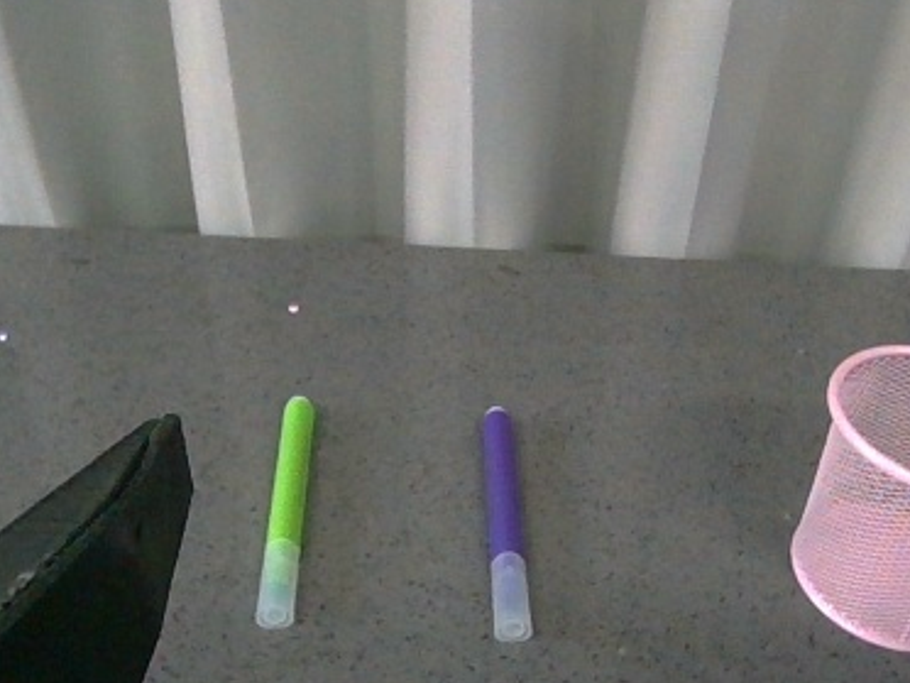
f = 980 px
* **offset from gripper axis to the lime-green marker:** Left 0.100m, down 0.256m.
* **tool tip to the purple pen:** 0.364m.
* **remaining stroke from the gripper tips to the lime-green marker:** 0.252m.
